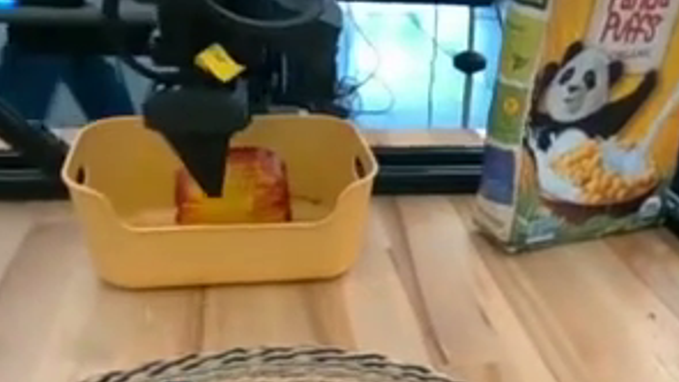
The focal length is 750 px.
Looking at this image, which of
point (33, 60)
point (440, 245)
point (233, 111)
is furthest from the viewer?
point (33, 60)

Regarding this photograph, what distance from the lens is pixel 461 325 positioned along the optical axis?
0.481 m

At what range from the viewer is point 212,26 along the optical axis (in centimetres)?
40.9

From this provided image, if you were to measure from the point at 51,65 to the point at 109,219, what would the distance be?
641 mm

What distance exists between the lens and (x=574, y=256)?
0.579 metres

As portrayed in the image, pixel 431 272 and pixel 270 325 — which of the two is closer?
pixel 270 325

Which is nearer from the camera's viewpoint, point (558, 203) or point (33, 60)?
point (558, 203)

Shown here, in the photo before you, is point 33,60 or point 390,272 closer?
point 390,272

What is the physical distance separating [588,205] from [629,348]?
0.487 feet

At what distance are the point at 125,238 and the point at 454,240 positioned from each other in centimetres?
25.5

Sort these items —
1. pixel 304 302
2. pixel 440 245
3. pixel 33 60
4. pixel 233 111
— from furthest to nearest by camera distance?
pixel 33 60
pixel 440 245
pixel 304 302
pixel 233 111

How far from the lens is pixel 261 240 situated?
0.500 meters

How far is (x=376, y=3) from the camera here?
1120 millimetres

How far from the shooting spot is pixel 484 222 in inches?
23.13

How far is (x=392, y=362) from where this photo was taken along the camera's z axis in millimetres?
428

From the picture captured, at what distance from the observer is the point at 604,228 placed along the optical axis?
0.599 metres

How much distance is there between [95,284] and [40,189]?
0.511ft

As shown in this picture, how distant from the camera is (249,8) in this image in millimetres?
447

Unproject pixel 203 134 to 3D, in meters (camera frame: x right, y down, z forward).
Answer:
(-0.080, -0.032, 0.456)

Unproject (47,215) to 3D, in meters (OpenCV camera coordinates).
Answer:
(-0.232, 0.021, 0.613)

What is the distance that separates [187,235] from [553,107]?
0.885ft

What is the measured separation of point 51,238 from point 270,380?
250mm

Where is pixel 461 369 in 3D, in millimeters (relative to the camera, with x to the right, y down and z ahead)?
(73, 107, 438)
